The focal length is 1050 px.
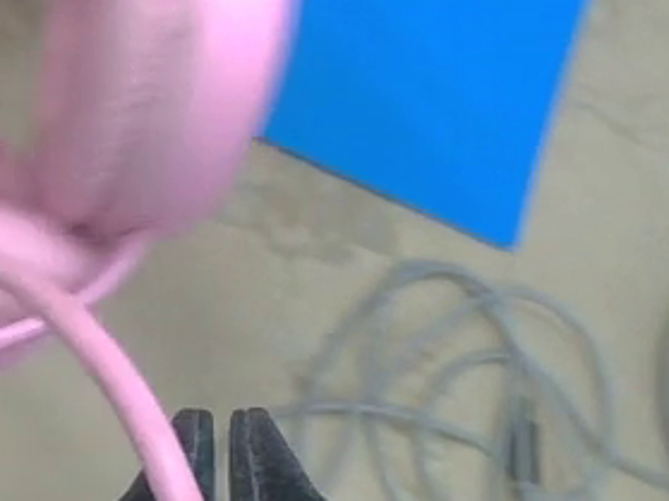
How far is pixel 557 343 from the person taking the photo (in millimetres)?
564

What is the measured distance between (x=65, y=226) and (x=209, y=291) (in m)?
0.269

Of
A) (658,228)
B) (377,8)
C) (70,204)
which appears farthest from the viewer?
(658,228)

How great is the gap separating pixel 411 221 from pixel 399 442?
0.114 m

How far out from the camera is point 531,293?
56.5cm

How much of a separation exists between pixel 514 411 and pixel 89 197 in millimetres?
366

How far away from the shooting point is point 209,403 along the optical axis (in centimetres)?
48.0

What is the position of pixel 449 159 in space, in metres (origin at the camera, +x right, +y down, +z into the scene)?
(0.059, -0.047, 0.561)

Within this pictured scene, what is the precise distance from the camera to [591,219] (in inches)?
23.36

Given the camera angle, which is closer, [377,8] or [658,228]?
[377,8]

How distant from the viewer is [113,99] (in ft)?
0.684

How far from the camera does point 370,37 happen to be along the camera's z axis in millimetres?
558

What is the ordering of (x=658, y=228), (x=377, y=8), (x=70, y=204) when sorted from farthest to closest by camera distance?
1. (x=658, y=228)
2. (x=377, y=8)
3. (x=70, y=204)

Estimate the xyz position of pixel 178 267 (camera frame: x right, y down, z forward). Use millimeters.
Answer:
(-75, 8, 492)

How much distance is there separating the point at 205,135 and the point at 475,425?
0.349m

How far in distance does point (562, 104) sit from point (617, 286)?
10.7 cm

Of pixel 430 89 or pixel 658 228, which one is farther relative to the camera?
pixel 658 228

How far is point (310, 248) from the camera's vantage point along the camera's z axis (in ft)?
1.710

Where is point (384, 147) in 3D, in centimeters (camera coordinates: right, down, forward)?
(2.4, -5.2, 54.8)

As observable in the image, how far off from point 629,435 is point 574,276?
0.293ft

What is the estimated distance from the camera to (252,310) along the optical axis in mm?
501

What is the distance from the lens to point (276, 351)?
1.642ft
